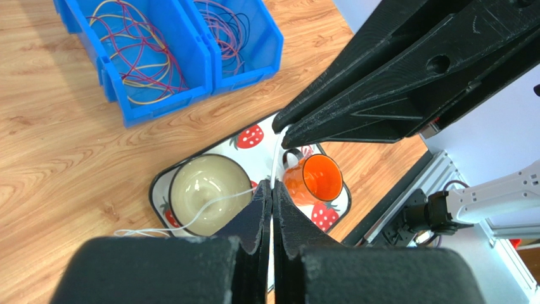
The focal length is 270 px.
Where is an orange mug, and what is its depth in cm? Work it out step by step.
Pixel: (314, 178)
Edge pixels: (283, 177), (341, 177)
Size in the image = 341 − 283 = 58 px
Real size ≈ 11.1 cm
Depth = focal length × real size / size in the image = 270 × 11.1 / 58 = 51.7 cm
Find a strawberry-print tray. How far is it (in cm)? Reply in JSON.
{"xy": [248, 147], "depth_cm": 54.1}
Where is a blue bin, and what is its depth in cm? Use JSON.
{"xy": [158, 12], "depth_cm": 49.1}
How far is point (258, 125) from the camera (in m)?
0.56
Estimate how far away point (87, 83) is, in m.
0.45
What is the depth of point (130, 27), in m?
0.51
